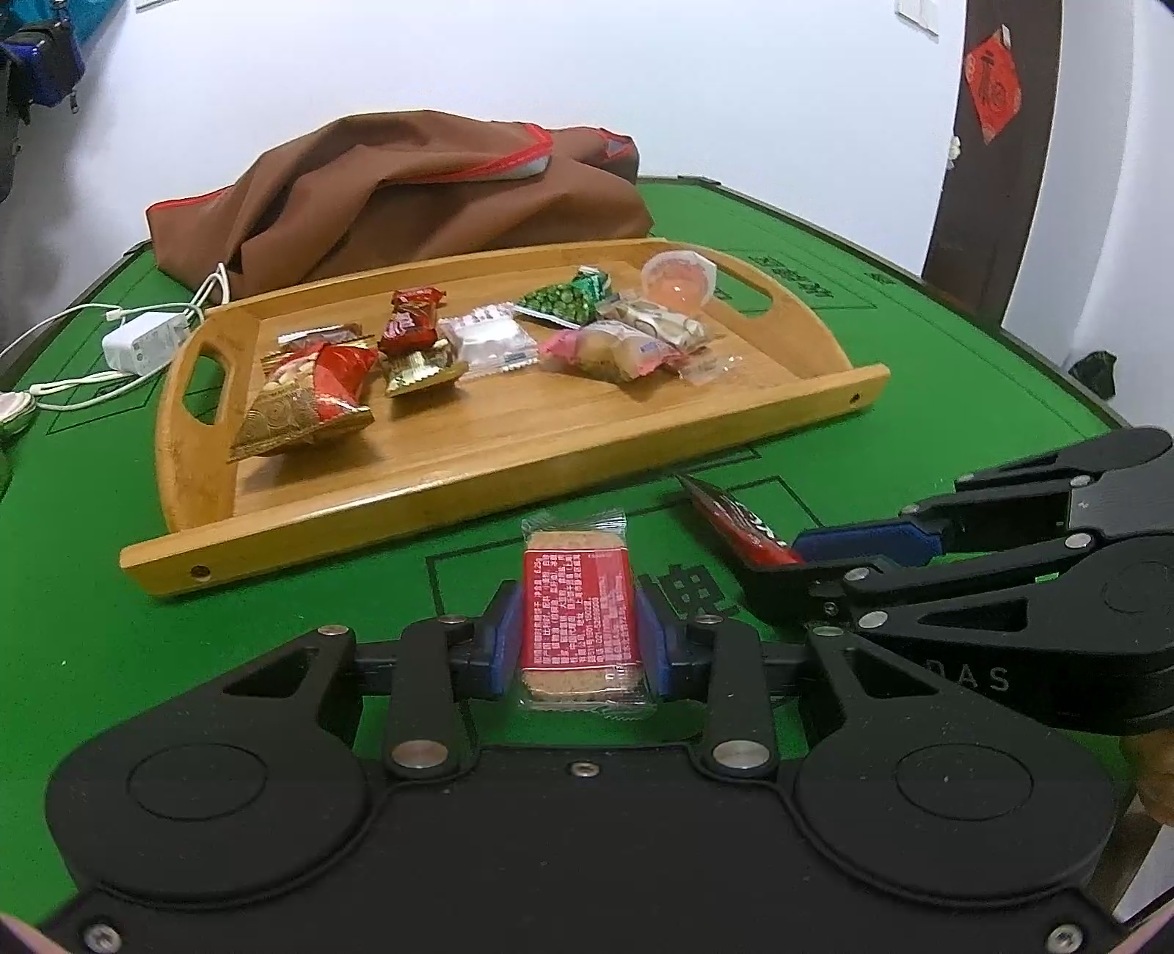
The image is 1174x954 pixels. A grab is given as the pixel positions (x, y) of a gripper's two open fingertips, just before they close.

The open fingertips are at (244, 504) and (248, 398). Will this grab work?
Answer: No

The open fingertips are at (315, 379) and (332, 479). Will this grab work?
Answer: Yes

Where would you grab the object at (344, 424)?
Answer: [[237, 405], [399, 383]]

